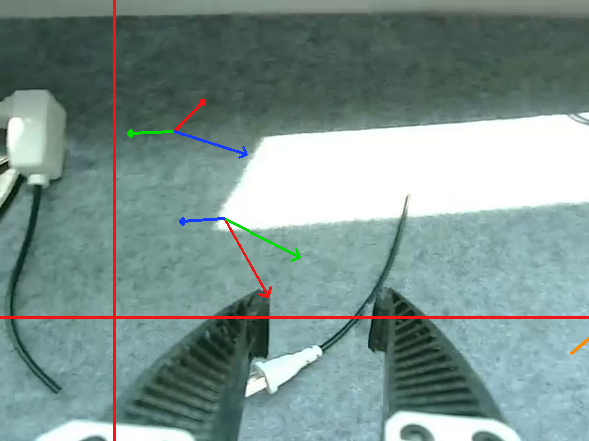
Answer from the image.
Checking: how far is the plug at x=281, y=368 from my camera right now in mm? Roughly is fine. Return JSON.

{"estimate_mm": 236}

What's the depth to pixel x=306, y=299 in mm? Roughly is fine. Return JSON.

{"estimate_mm": 265}

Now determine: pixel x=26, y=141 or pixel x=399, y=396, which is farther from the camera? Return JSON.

{"estimate": "pixel x=26, y=141"}

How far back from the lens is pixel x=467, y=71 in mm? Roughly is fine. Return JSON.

{"estimate_mm": 324}

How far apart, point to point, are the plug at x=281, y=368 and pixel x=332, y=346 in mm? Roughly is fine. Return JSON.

{"estimate_mm": 40}

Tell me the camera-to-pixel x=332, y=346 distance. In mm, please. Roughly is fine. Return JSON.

{"estimate_mm": 260}

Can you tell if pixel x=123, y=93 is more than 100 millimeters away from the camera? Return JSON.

{"estimate": true}

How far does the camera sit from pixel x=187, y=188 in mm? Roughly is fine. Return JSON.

{"estimate_mm": 274}

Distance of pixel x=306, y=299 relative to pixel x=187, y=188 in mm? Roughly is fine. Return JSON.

{"estimate_mm": 107}

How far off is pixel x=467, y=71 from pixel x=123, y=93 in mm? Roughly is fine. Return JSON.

{"estimate_mm": 255}

